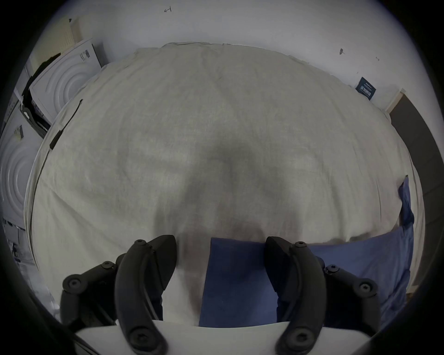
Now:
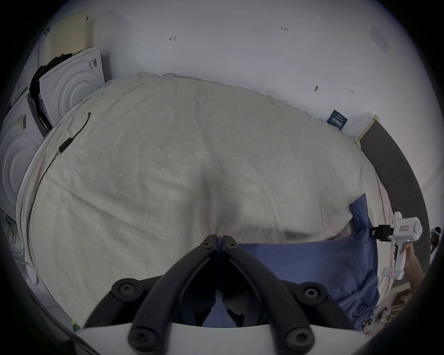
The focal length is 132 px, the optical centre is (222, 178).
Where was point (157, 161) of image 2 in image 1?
[144, 130]
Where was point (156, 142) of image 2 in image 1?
[147, 105]
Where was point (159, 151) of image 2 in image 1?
[149, 115]
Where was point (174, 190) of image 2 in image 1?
[169, 172]
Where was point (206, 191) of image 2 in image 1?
[228, 171]
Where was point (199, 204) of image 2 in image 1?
[216, 197]
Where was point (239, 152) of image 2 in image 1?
[275, 107]
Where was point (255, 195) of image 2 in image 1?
[312, 175]
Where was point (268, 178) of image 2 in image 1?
[322, 147]
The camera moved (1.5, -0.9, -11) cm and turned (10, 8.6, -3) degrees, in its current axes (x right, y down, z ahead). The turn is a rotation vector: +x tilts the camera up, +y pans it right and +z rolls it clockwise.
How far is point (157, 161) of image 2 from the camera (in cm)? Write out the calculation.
Match in image 1: (144, 130)
Lens distortion: too large to triangulate
Depth ~ 24.5 cm
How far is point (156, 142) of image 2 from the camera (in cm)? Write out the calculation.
Match in image 1: (147, 105)
Lens distortion: too large to triangulate
Depth ~ 27.4 cm
